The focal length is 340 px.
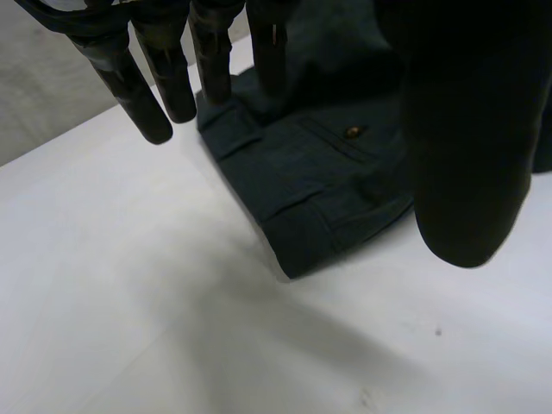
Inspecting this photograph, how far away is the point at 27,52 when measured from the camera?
53.0 cm

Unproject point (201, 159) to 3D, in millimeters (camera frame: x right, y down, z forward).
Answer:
(-81, -53, 362)

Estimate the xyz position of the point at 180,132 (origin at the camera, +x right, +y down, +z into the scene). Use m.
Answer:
(-0.122, -0.098, 0.428)

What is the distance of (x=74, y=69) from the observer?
0.585m

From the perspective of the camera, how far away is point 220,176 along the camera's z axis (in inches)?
12.86

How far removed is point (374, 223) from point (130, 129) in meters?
0.405

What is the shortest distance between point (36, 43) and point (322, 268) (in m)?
0.601

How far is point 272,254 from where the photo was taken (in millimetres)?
235

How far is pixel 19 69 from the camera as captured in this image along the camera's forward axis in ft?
1.738

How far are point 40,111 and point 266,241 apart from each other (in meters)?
0.541

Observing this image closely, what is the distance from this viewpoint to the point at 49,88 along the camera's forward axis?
0.566 m

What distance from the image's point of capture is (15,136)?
549 millimetres

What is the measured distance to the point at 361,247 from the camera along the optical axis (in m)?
0.220
